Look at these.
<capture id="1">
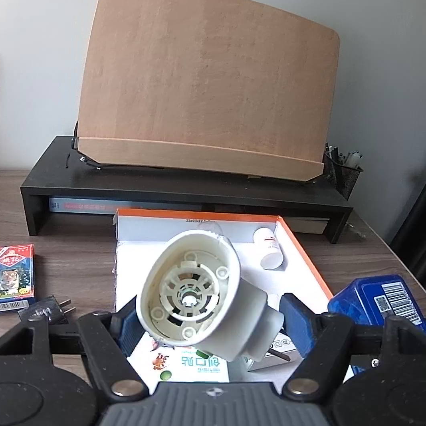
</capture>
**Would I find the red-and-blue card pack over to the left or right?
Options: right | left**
left

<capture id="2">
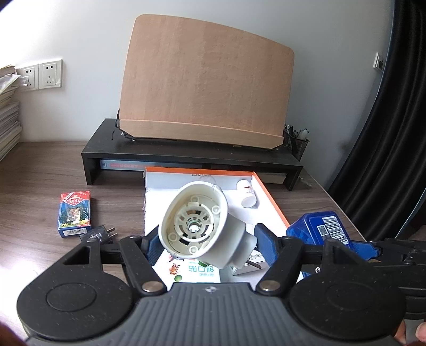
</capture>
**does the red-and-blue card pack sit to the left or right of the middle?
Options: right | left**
left

